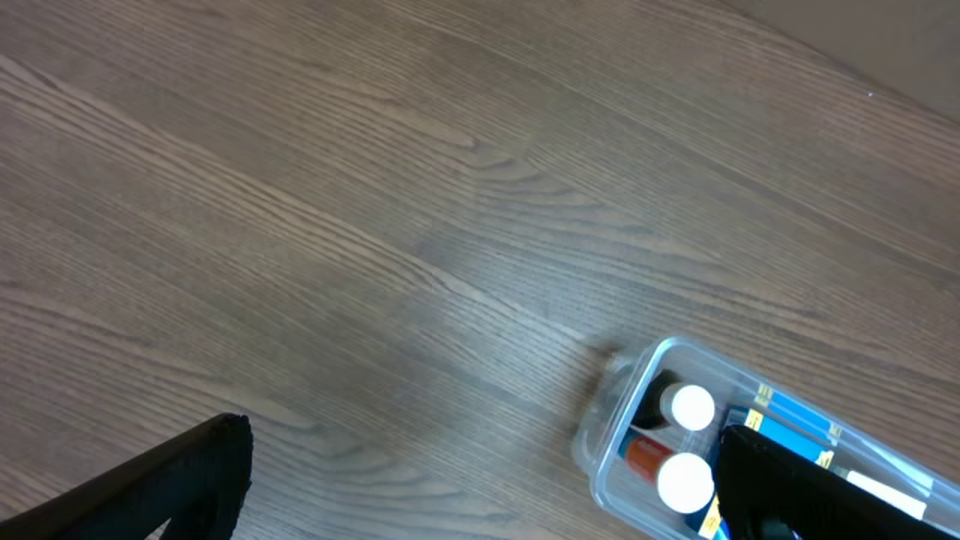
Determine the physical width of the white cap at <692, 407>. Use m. 0.030
